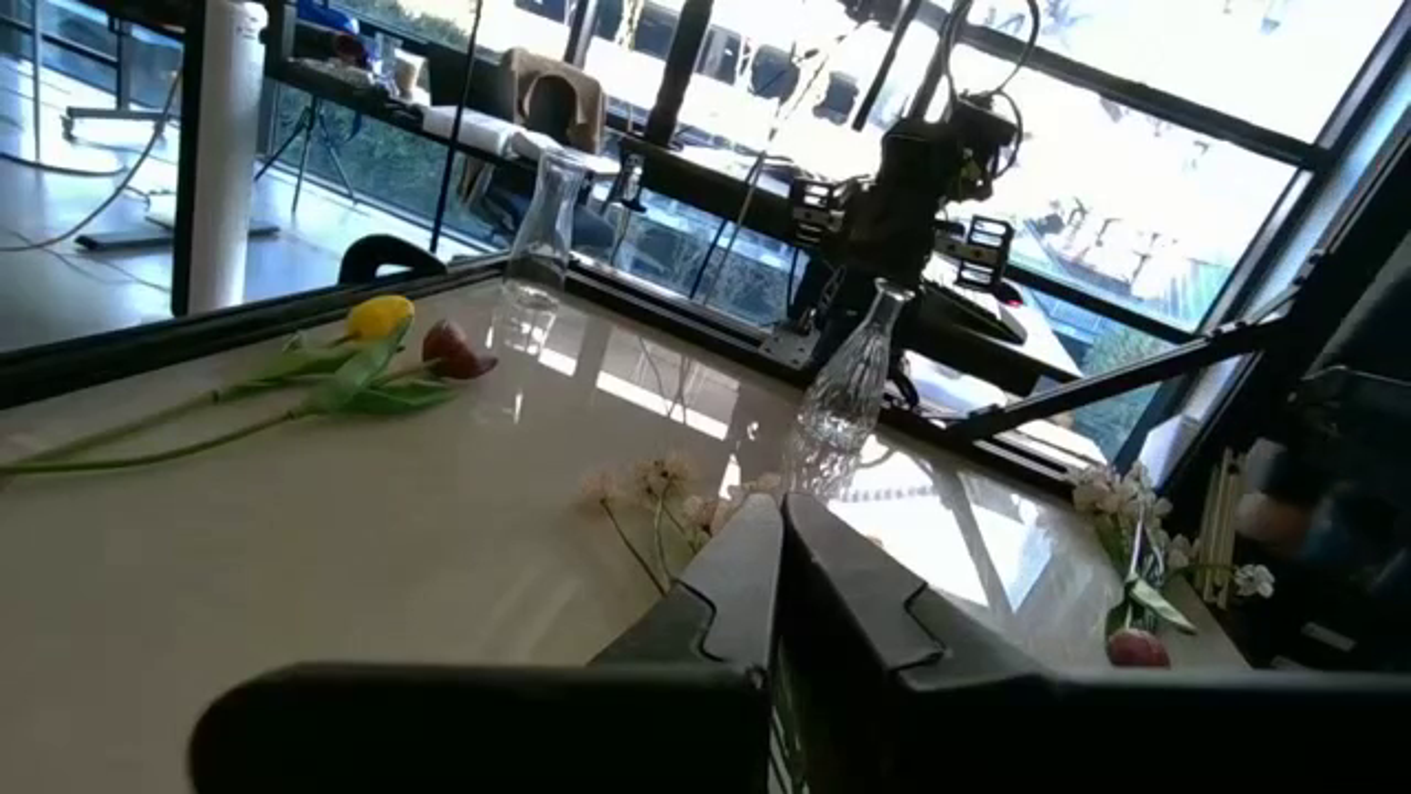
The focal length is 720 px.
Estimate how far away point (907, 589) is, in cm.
7.3
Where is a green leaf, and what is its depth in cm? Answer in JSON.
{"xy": [1143, 594], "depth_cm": 53.2}
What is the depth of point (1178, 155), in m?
2.855
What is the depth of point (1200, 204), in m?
2.884
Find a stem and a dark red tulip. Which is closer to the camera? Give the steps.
Stem: pixel (292, 415), depth ≈ 38.7 cm
Dark red tulip: pixel (464, 365), depth ≈ 48.9 cm
Compare the depths: 38.7 < 48.9
Closer to the camera: stem
